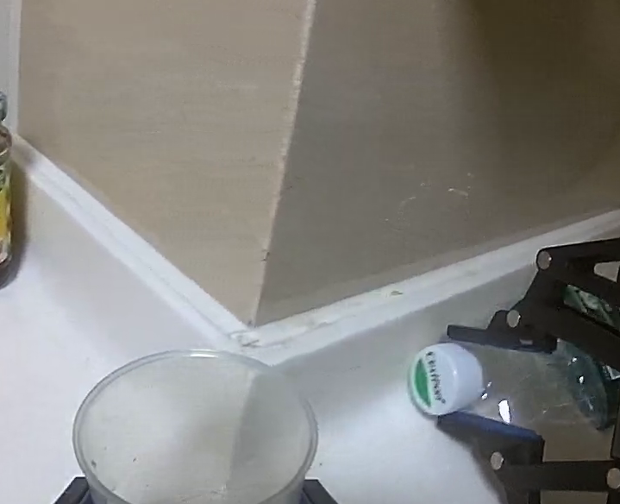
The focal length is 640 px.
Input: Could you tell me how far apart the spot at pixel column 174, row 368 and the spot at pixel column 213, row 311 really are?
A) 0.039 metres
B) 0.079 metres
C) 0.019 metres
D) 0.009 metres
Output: B
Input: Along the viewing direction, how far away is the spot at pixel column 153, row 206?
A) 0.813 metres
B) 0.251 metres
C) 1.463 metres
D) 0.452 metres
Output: B
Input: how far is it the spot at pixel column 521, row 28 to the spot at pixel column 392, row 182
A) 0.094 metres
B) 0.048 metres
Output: A
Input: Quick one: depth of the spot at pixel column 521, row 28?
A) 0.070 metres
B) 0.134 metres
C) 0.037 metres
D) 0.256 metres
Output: D
